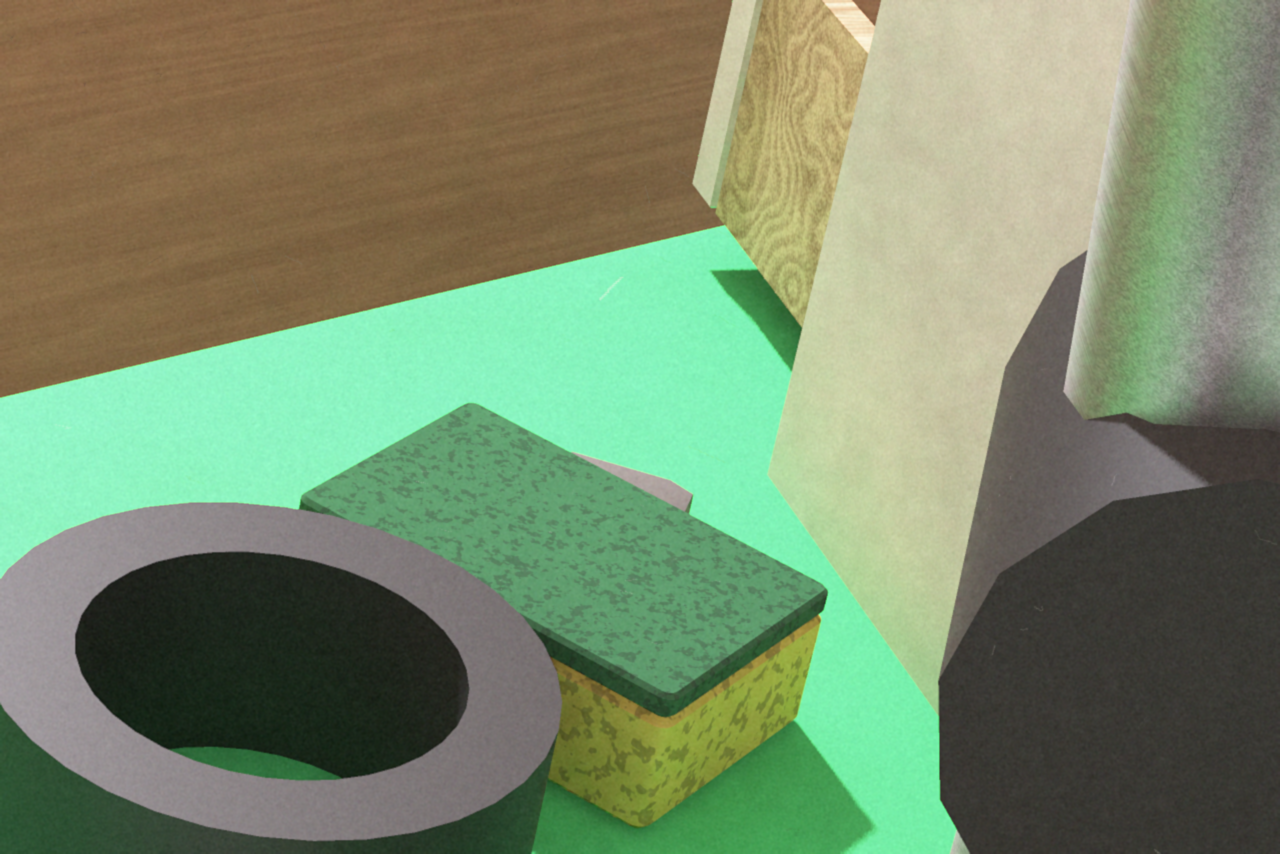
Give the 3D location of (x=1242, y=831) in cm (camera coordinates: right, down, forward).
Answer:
(9.4, 6.3, 65.2)

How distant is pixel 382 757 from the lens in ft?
2.778

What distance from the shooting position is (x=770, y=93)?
3.409 ft

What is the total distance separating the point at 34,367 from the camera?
121.0cm

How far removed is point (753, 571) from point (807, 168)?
0.164m

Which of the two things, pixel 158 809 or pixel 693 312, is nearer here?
pixel 158 809

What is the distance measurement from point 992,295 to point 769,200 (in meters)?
0.162

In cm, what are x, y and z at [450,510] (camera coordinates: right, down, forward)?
(-4.0, 1.8, 88.6)

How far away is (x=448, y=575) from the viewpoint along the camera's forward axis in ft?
2.753

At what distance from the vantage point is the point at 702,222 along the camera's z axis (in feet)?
4.521

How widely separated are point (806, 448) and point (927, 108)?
0.099 meters

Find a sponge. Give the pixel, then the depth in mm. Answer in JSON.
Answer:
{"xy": [604, 601], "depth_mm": 866}

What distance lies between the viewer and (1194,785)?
0.649 m

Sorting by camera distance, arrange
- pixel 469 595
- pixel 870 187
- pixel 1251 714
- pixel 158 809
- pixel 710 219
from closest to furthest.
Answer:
pixel 1251 714 < pixel 158 809 < pixel 469 595 < pixel 870 187 < pixel 710 219

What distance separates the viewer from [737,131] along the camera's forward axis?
41.63 inches

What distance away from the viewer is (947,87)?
2.964 feet

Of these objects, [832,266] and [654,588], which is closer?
[654,588]

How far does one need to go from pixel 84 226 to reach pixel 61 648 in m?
0.418
